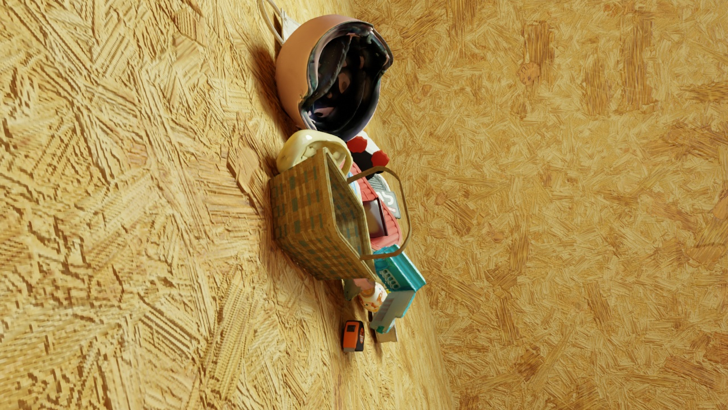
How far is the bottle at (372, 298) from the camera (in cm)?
118.2
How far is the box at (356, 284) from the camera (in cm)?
104.6
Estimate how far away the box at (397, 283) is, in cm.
102.1
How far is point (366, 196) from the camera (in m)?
1.186
